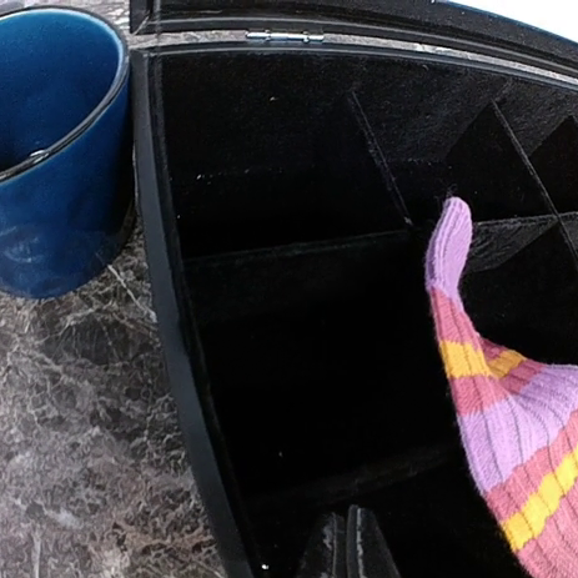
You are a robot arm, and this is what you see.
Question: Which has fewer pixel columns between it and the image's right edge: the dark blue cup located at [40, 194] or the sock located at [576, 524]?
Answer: the sock

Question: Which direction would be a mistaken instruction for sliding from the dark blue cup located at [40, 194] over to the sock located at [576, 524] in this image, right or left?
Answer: left

